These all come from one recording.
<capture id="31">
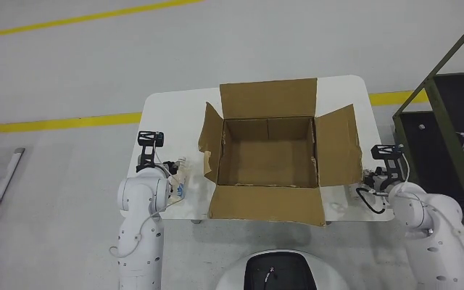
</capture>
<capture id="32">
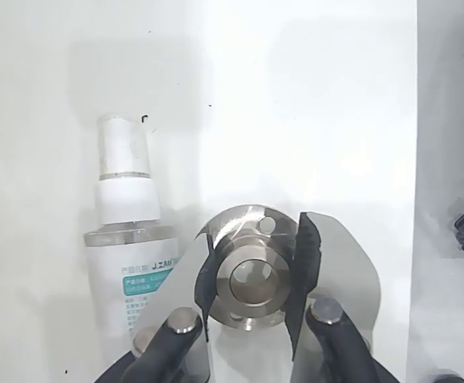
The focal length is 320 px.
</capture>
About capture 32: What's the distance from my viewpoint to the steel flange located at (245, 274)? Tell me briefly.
Roughly 12.4cm from the viewpoint.

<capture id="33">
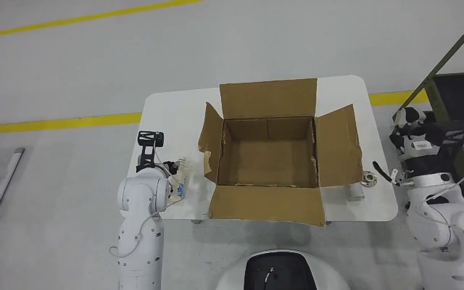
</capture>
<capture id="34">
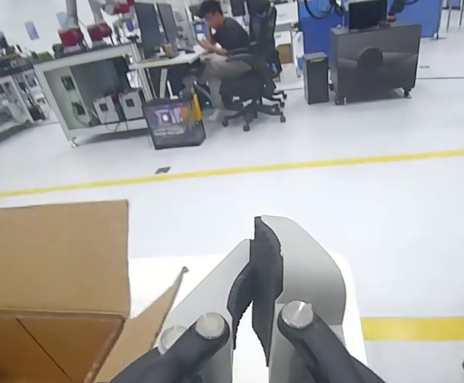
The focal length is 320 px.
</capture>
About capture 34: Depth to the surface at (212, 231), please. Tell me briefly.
182.0cm.

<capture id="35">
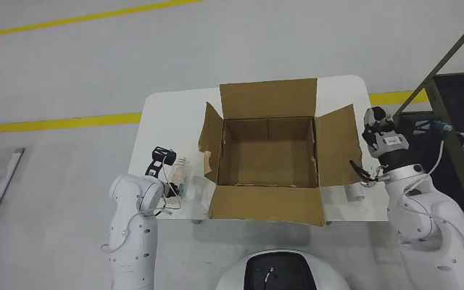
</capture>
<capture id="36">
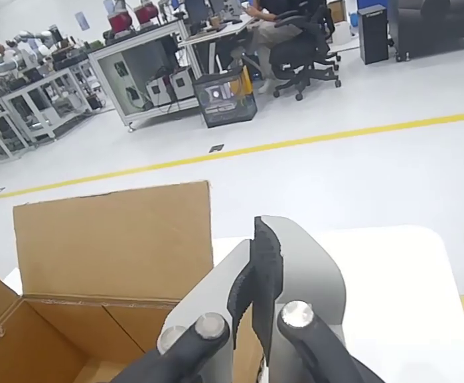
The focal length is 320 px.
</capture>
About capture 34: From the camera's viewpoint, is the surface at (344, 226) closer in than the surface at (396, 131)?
Yes

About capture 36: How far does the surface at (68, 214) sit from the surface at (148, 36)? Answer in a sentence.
I get 353.9cm.

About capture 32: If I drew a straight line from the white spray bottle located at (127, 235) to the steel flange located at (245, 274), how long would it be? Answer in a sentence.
The distance is about 5.1cm.

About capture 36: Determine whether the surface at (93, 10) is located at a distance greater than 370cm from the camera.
Yes

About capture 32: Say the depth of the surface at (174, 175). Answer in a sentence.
That's 16.1cm.

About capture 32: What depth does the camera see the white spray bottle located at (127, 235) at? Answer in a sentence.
I'd estimate 13.1cm.

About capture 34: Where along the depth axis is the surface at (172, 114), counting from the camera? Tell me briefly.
309.1cm, roughly.

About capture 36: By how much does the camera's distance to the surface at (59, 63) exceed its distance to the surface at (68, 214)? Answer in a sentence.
The gap is 489.4cm.

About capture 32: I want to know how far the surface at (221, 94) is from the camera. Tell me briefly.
Roughly 15.8cm from the viewpoint.

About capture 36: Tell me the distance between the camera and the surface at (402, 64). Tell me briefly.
Approximately 312.6cm.

